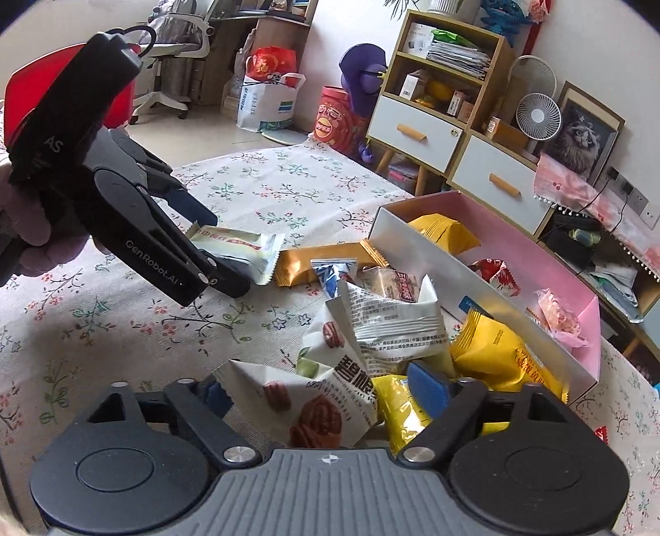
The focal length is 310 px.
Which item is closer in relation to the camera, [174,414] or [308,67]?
[174,414]

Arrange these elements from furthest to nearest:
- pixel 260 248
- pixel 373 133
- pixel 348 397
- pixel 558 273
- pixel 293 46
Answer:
pixel 293 46 → pixel 373 133 → pixel 558 273 → pixel 260 248 → pixel 348 397

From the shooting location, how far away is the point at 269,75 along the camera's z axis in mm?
1238

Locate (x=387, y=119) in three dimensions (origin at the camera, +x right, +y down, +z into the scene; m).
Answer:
(0.213, -0.656, 1.027)

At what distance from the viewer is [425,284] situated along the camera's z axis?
197mm

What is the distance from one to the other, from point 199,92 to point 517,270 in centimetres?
227.6

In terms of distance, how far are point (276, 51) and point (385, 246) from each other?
1.500 meters

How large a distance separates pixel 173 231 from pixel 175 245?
0.046 ft

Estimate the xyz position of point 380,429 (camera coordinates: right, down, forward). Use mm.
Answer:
(26, 72, 147)

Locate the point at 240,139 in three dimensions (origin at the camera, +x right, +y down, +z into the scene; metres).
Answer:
(-0.455, -0.758, 1.350)

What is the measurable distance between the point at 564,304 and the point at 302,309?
26.6cm

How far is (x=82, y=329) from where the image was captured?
0.149 m

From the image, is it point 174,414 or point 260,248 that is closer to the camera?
point 174,414

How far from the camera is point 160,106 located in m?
1.573

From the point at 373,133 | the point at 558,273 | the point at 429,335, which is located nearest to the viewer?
the point at 429,335

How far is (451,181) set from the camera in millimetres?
988

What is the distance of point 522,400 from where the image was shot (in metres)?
0.074

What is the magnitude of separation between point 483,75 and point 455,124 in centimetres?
21.7

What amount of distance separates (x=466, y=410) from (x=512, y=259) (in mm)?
355

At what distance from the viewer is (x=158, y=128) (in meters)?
1.323

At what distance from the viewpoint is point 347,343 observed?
14.3 centimetres

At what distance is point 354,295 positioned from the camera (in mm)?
192

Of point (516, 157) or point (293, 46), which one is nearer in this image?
point (516, 157)
